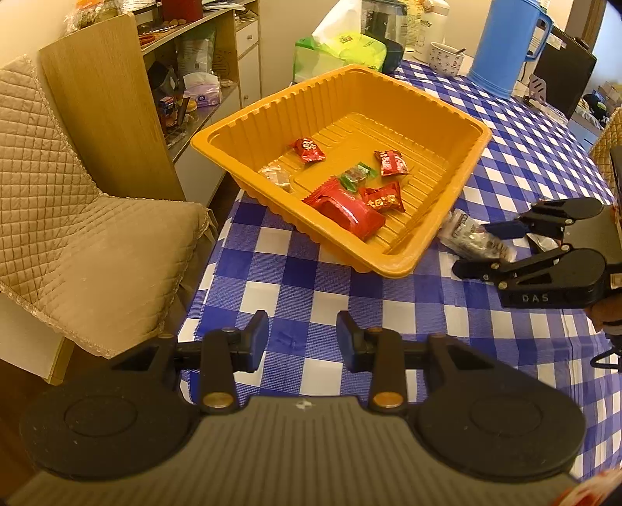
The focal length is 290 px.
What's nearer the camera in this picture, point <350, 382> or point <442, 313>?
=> Point <350, 382>.
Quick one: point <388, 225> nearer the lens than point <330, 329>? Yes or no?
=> No.
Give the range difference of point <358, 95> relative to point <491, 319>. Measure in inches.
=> Approx. 5.8 inches.
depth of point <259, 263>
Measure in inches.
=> Approx. 9.4 inches.
